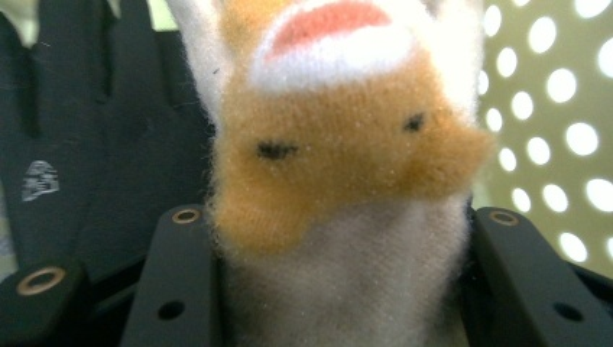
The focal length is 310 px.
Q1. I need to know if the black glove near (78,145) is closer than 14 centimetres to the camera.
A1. yes

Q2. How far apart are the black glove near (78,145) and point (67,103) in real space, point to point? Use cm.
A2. ~1.8 centimetres

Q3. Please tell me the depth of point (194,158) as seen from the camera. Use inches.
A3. ~3.8 inches

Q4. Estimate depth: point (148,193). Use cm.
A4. ~9.8 centimetres

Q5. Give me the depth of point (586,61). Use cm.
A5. ~7.5 centimetres

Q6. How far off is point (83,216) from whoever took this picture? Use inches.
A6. ~4.1 inches

